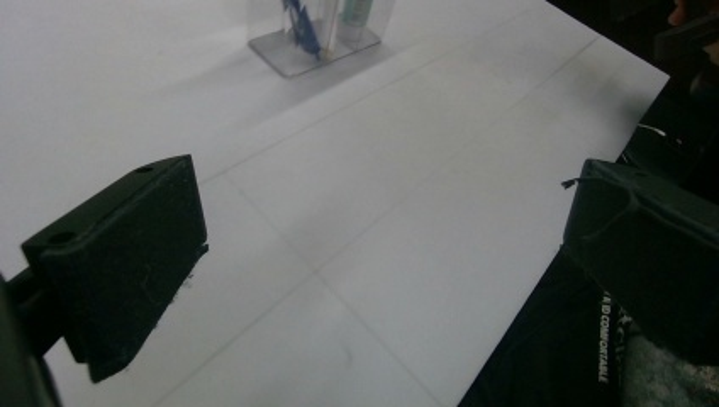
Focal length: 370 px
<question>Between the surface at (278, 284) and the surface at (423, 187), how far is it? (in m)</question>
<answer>0.130 m.</answer>
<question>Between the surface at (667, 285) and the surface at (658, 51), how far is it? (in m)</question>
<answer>0.346 m.</answer>
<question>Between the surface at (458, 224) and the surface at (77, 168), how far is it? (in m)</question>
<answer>0.250 m.</answer>
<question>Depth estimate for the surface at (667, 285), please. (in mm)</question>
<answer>65 mm.</answer>
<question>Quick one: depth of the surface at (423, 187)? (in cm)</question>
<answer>27.9 cm.</answer>
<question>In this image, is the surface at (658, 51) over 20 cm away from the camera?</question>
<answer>Yes.</answer>
